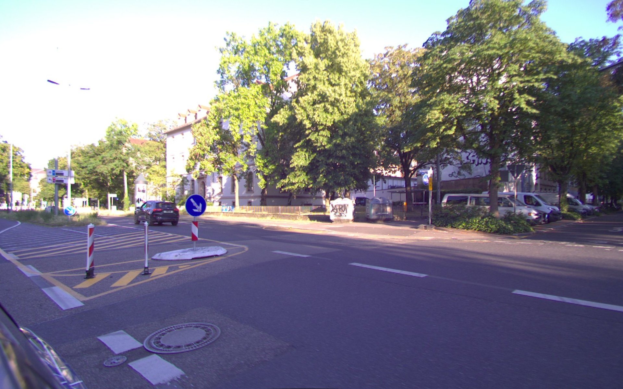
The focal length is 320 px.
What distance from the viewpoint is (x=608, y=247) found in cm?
1081

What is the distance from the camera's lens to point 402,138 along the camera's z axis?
73.9ft

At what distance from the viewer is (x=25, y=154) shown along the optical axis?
4886 centimetres

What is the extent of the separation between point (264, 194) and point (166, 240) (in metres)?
19.7

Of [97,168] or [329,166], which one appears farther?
[97,168]

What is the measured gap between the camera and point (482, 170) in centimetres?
3850

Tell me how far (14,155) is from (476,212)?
2072 inches

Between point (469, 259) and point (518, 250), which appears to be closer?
point (469, 259)

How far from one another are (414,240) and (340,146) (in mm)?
10084

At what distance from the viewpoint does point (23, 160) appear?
41553 mm

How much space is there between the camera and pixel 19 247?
12376 mm

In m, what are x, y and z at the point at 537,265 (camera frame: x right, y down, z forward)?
(5.52, 1.66, 7.75)

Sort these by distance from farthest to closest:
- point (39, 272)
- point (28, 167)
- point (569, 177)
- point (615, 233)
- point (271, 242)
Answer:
point (28, 167) → point (569, 177) → point (615, 233) → point (271, 242) → point (39, 272)

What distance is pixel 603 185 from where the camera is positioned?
44.5 meters

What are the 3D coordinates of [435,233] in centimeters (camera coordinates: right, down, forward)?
(645, 193, 1618)

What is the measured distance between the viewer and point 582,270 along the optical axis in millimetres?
7092

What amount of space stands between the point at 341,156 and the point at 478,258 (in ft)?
49.8

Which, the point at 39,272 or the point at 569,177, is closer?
the point at 39,272

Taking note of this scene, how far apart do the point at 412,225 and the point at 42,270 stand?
18.9m

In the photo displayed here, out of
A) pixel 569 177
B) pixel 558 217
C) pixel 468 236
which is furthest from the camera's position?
pixel 569 177

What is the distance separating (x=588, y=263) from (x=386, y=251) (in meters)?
5.10

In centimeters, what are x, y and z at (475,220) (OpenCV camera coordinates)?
(848, 131, 1626)

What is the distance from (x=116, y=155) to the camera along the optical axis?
4449 centimetres
